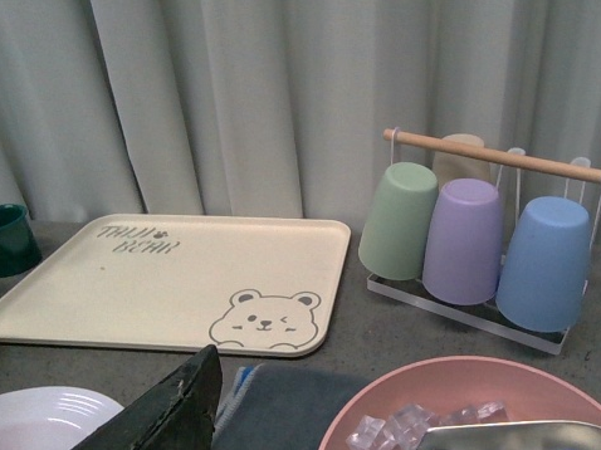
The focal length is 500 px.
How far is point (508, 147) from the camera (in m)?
0.637
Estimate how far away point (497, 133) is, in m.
0.619
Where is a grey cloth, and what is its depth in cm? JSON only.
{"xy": [278, 412], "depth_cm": 42.3}
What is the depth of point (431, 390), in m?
0.359
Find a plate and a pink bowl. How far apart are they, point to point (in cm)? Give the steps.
Plate: pixel (164, 283), depth ≈ 61.2 cm
Pink bowl: pixel (443, 384), depth ≈ 36.0 cm
Offset in the image plane ≈ 31.2 cm
Depth offset = 61.2 - 36.0 = 25.2 cm
Distance = √(offset in the image plane² + depth offset²) = √(31.2² + 25.2²) = 40.1 cm
